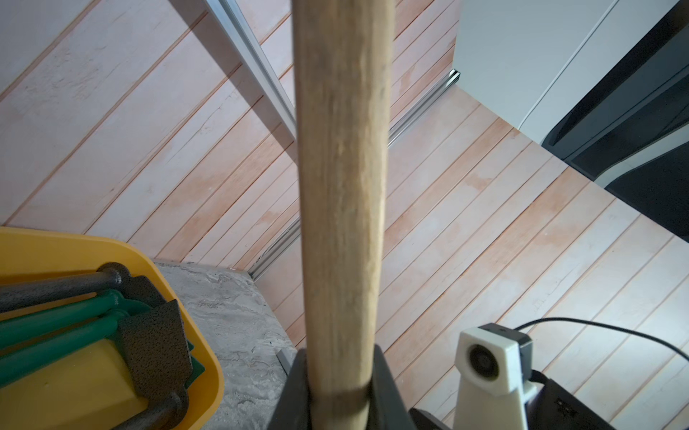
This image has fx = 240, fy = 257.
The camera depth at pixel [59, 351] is 8.8 inches.
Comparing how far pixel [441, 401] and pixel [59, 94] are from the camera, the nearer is pixel [59, 94].
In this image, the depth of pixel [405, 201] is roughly 30.6 inches.
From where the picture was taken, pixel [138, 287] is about 12.3 inches away.
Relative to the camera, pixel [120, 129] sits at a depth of 12.5 inches.
